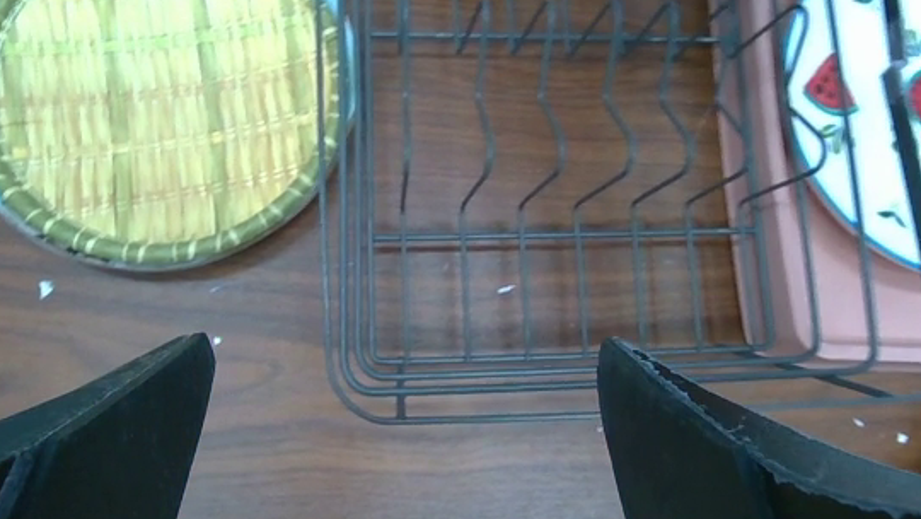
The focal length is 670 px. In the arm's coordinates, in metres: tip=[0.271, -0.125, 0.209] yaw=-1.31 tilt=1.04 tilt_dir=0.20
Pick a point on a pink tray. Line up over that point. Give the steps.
Pink tray: pixel (903, 333)
Going straight down, the gripper lands at: (376, 370)
Gap right in the image: about 0.285 m
Gap up in the image: about 0.021 m
Image right, in the arm's axes = (cos(yaw), sin(yaw)) = (cos(-1.31), sin(-1.31)) = (0.258, -0.966)
Image up, in the arm's axes = (-sin(yaw), cos(yaw)) = (0.966, 0.258)
Move = gap right * image right + gap up * image up = 0.285 * (0.258, -0.966) + 0.021 * (0.966, 0.258) = (0.094, -0.270) m
Goal = tip + move = (0.271, -0.125) + (0.094, -0.270) = (0.365, -0.395) m
Length of the move = sqrt(0.094^2 + (-0.270)^2) = 0.286 m
Lined up to begin with (within 0.02 m)? 0.286 >= 0.02, so no
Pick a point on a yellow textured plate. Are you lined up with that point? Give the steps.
Yellow textured plate: pixel (142, 69)
Going straight down, the gripper lands at: (376, 370)
Gap right in the image: about -0.122 m
Gap up in the image: about 0.147 m
Image right, in the arm's axes = (cos(yaw), sin(yaw)) = (cos(-1.31), sin(-1.31)) = (0.258, -0.966)
Image up, in the arm's axes = (-sin(yaw), cos(yaw)) = (0.966, 0.258)
Move = gap right * image right + gap up * image up = -0.122 * (0.258, -0.966) + 0.147 * (0.966, 0.258) = (0.111, 0.156) m
Goal = tip + move = (0.271, -0.125) + (0.111, 0.156) = (0.382, 0.031) m
Length of the move = sqrt(0.111^2 + 0.156^2) = 0.191 m
Lined up (within 0.02 m)? 0.191 >= 0.02, so no
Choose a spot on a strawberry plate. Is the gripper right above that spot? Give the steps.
Strawberry plate: pixel (834, 52)
Going straight down, the gripper lands at: (376, 370)
Gap right in the image: about 0.252 m
Gap up in the image: about 0.178 m
Image right, in the arm's axes = (cos(yaw), sin(yaw)) = (cos(-1.31), sin(-1.31)) = (0.258, -0.966)
Image up, in the arm's axes = (-sin(yaw), cos(yaw)) = (0.966, 0.258)
Move = gap right * image right + gap up * image up = 0.252 * (0.258, -0.966) + 0.178 * (0.966, 0.258) = (0.237, -0.198) m
Goal = tip + move = (0.271, -0.125) + (0.237, -0.198) = (0.508, -0.323) m
Length of the move = sqrt(0.237^2 + (-0.198)^2) = 0.309 m
Lined up (within 0.02 m)? 0.309 >= 0.02, so no
